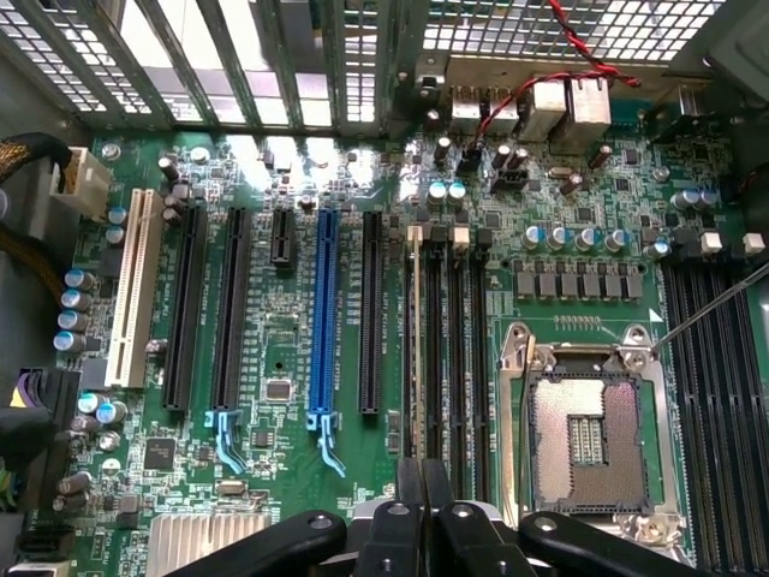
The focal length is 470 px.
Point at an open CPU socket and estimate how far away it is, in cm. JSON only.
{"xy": [592, 438], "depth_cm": 20.5}
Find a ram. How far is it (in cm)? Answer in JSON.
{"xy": [415, 343], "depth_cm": 21.0}
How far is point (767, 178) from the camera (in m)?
0.222
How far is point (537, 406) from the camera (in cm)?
20.7
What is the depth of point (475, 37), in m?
0.196
